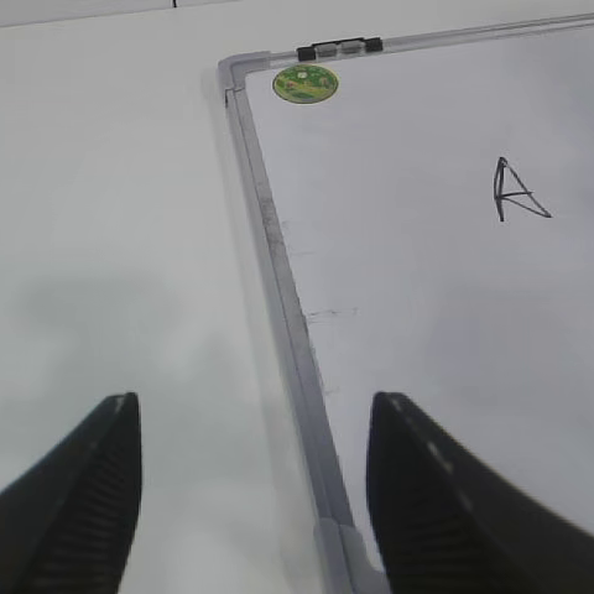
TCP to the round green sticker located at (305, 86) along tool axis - 0.43 m
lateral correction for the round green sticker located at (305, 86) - right
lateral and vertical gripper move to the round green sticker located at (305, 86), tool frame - right by 0.05 m; up by 0.04 m
